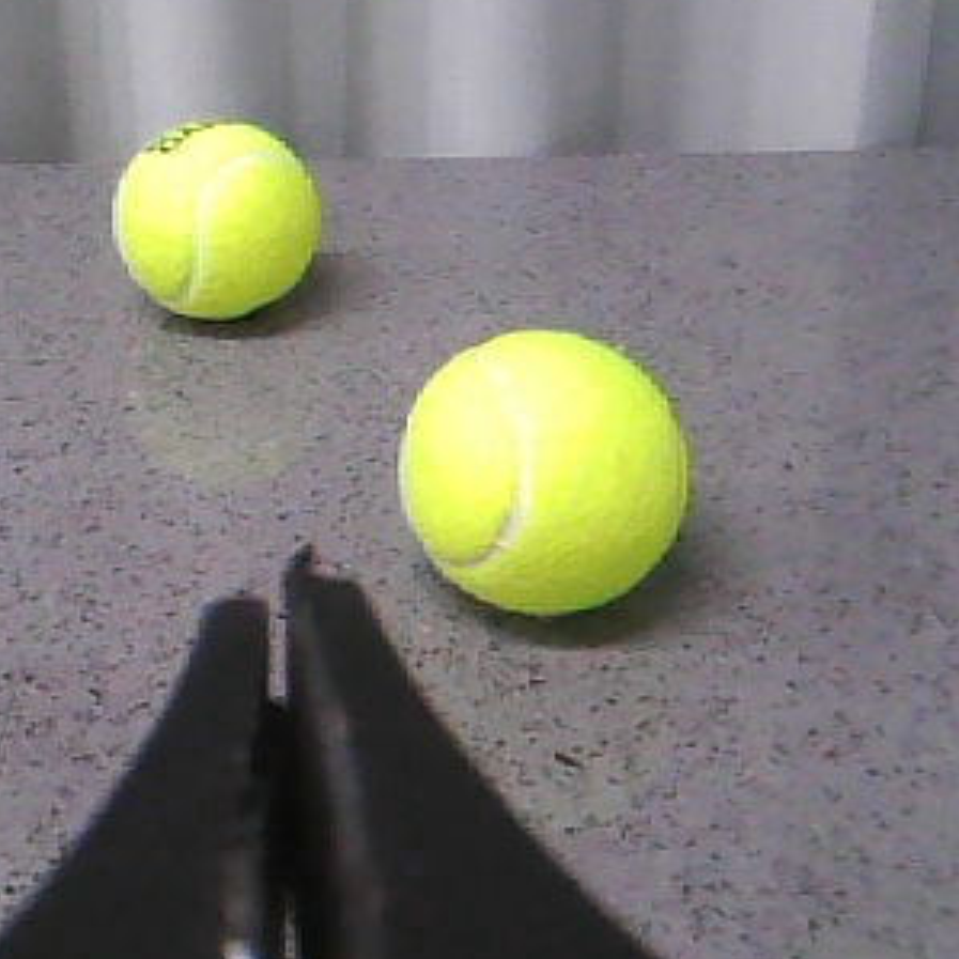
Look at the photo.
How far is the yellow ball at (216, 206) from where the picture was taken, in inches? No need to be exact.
The yellow ball at (216, 206) appears at a camera distance of 20 in.

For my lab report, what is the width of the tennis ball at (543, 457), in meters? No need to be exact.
For the tennis ball at (543, 457), the width is 0.07 m.

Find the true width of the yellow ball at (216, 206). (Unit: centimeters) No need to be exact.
The estimated width of the yellow ball at (216, 206) is 7 cm.

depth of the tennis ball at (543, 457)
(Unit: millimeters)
The distance from the camera to the tennis ball at (543, 457) is 352 mm.

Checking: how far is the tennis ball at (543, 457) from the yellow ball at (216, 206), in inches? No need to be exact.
The vector from the tennis ball at (543, 457) to the yellow ball at (216, 206) has a length of 7 in.

